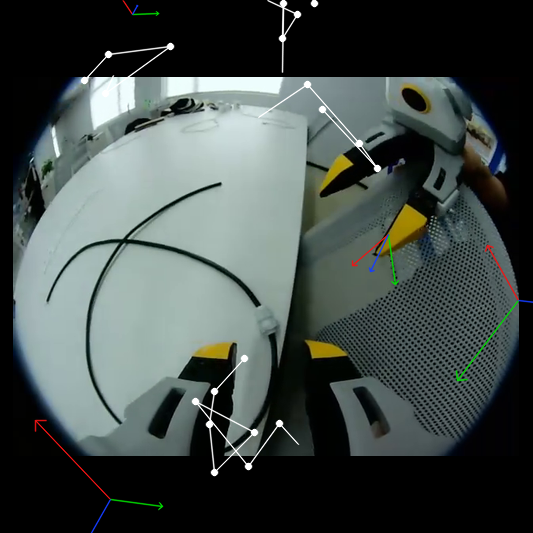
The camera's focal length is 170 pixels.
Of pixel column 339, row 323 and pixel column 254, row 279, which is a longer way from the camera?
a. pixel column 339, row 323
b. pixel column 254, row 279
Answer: b
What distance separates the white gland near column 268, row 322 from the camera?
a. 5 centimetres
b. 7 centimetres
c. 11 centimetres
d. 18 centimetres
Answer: d
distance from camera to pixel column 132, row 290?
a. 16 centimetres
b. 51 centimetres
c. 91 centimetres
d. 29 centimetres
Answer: a
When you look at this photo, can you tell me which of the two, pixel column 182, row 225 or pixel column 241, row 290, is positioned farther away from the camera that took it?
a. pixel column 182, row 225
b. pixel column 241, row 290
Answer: a
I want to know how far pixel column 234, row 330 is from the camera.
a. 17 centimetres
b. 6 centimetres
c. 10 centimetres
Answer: a
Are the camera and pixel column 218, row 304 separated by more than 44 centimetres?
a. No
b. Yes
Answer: a
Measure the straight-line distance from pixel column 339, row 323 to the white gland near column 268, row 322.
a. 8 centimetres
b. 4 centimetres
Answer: a
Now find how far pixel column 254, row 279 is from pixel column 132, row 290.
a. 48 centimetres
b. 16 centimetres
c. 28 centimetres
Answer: b
